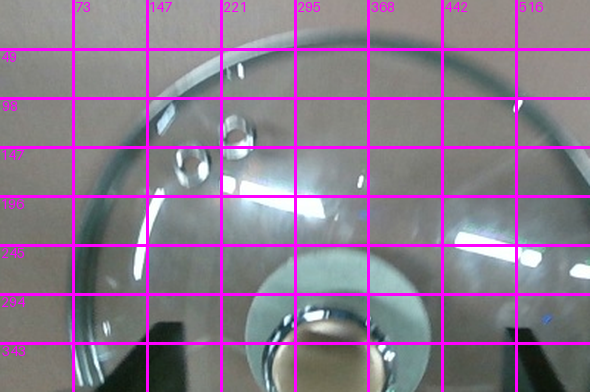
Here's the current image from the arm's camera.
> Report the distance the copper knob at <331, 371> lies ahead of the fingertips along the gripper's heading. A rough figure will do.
around 2 cm
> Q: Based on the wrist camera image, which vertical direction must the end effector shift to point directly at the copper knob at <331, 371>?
down
